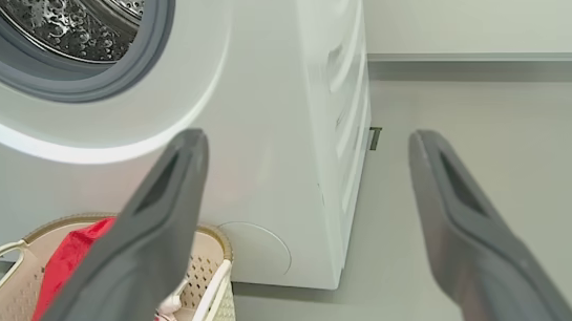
Judging from the image, how far is the point at column 419, row 279 from the point at column 318, row 115? (Unit: cm) Leave out the unit. 30.0
What's the camera's distance to the point at column 156, row 125? (Unit: cm) Leave out the unit. 59.0
What's the z-distance of the point at column 419, row 279 from the camera? (Unit: cm) Leave out the unit. 70.7
